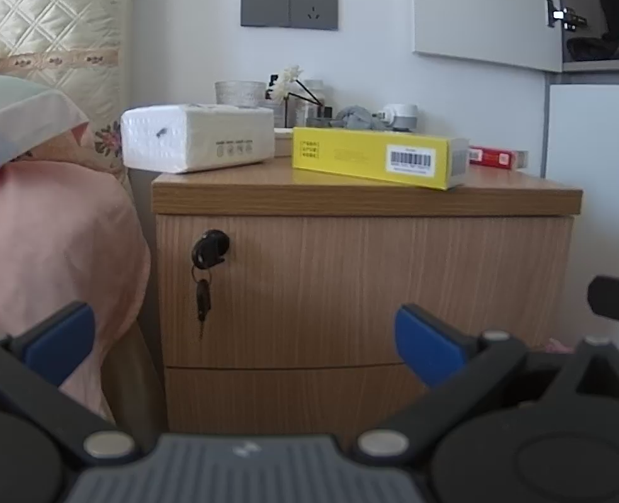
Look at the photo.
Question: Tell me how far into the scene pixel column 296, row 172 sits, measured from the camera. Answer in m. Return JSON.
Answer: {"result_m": 0.408}

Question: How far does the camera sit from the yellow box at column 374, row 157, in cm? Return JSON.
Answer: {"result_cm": 38.7}

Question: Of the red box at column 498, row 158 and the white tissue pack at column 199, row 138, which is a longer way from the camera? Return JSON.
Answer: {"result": "red box"}

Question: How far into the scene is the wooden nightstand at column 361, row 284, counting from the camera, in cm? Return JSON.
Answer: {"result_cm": 39.3}

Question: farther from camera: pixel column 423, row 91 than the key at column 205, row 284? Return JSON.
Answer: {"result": true}

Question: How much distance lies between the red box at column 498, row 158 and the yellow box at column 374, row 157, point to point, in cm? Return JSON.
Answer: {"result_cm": 22.7}

